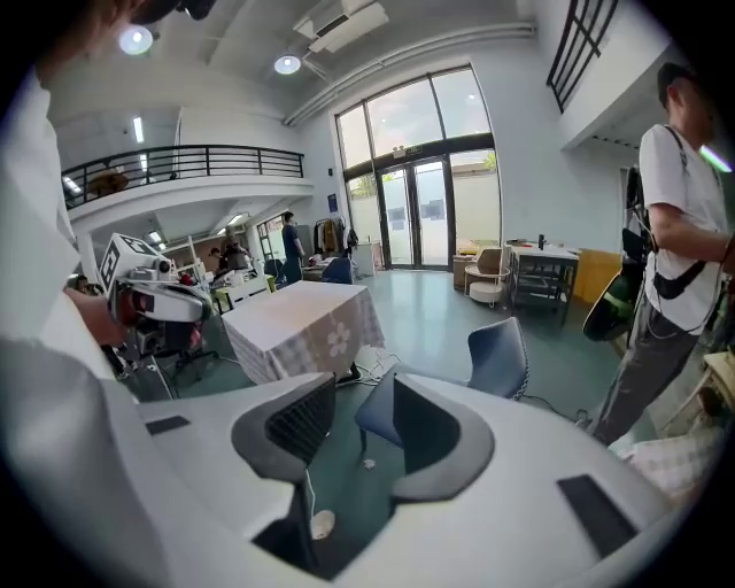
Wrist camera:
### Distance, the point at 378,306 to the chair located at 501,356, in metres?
Approx. 2.175 m

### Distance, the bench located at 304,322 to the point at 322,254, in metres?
Approx. 4.170 m

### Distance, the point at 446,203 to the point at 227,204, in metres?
Approx. 5.445 m

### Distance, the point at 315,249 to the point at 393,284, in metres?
Approx. 2.557 m

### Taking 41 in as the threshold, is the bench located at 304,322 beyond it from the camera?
No

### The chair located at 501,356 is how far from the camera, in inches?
Approx. 15.5 in

